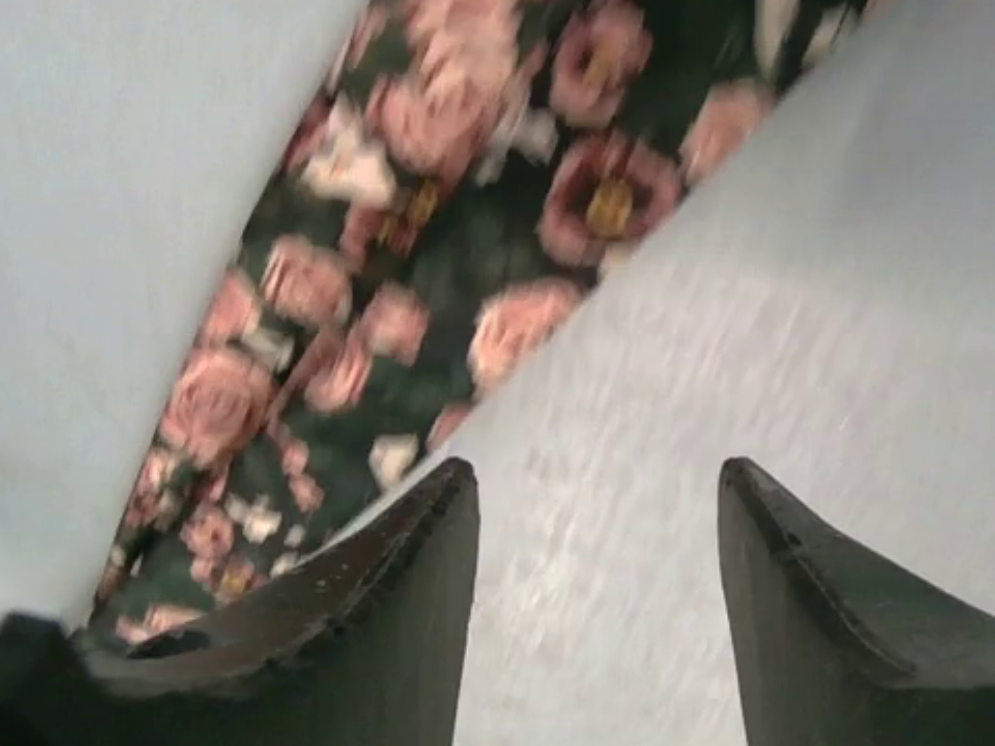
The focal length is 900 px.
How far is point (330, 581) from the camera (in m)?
0.093
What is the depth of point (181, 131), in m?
0.179
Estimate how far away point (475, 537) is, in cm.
13.8
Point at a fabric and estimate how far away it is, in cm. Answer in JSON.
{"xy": [606, 9], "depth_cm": 14.0}
